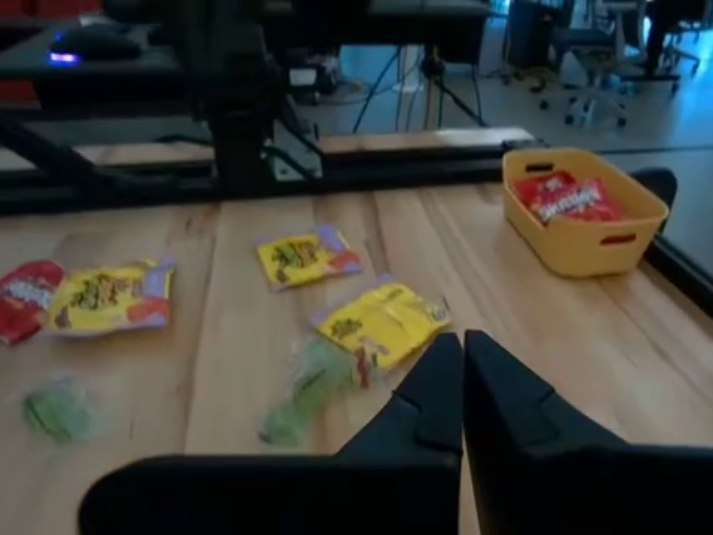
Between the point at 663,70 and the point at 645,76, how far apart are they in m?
0.42

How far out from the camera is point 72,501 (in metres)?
0.26

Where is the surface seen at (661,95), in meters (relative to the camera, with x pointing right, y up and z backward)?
(2.595, 1.463, -3.864)

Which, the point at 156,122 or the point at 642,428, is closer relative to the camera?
the point at 642,428

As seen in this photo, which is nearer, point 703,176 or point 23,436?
point 23,436

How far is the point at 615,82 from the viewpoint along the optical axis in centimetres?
388.6

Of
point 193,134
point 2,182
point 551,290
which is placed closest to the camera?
point 551,290

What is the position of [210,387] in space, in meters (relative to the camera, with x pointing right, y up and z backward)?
(-0.091, -0.075, -0.314)

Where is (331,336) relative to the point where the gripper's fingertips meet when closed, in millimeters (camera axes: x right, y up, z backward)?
(-38, -29, -235)

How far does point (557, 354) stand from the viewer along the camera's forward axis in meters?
0.33

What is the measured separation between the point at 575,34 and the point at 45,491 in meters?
4.25

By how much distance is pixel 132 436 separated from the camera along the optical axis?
11.25 inches

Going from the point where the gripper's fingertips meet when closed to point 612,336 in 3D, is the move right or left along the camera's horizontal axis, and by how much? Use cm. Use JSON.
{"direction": "right", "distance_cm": 16.9}

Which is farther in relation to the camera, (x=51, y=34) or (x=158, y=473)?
(x=51, y=34)

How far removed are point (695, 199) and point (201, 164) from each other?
2647 millimetres

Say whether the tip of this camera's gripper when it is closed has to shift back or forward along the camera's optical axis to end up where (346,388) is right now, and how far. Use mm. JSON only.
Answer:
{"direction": "forward", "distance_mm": 202}

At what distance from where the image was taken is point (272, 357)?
0.34 meters

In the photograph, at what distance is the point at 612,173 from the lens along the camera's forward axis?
443 mm

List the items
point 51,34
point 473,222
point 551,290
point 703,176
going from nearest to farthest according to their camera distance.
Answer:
point 551,290, point 473,222, point 51,34, point 703,176

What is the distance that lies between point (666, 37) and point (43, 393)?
193.85 inches

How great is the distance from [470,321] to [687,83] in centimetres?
511.0

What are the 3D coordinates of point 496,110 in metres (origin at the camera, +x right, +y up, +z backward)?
(1.057, 1.178, -3.552)

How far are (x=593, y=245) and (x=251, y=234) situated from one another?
305 millimetres

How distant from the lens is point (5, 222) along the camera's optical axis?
1.619ft

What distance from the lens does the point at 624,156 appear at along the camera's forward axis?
9.269 ft

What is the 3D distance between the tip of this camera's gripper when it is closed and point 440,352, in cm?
1.8

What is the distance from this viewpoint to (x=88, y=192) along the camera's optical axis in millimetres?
503
